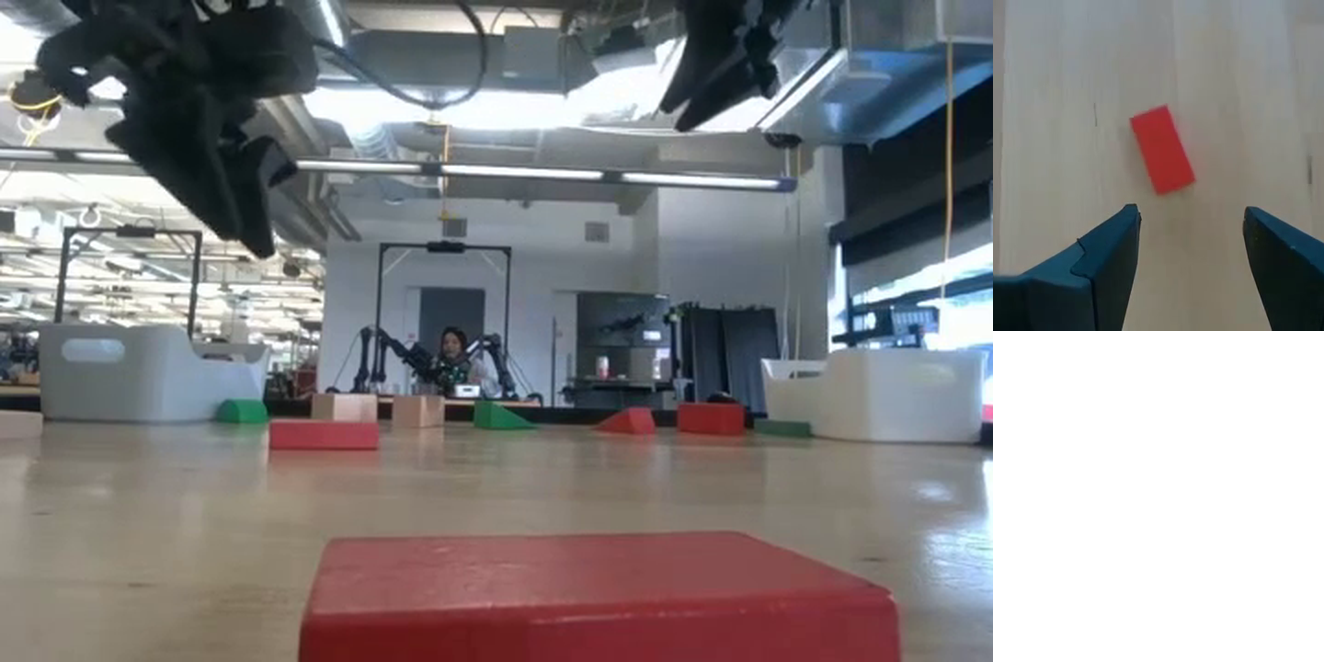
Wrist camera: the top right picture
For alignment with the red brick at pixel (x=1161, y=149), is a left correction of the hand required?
Yes
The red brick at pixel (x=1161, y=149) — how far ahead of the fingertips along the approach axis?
12.0 centimetres along the approach axis.
